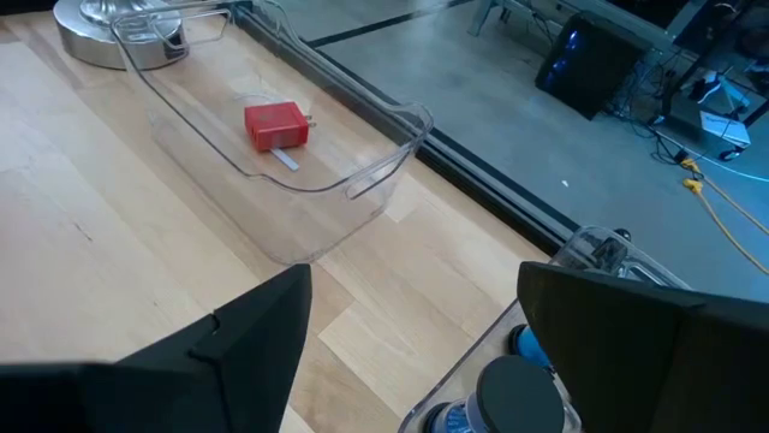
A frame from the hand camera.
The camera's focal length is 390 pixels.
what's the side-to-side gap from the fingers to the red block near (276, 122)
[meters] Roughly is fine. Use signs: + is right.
-0.12
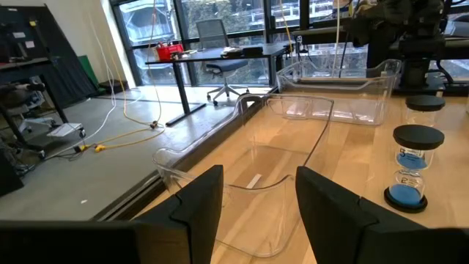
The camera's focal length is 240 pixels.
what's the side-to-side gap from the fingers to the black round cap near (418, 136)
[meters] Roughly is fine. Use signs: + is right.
0.19
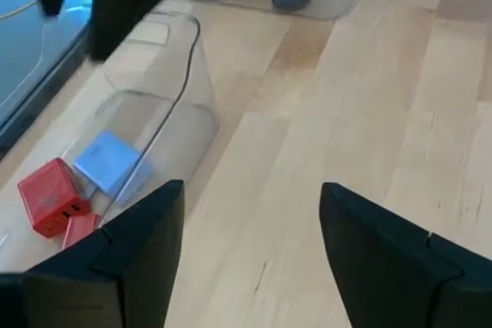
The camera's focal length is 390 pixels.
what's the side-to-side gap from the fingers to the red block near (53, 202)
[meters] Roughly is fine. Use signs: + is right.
-0.15
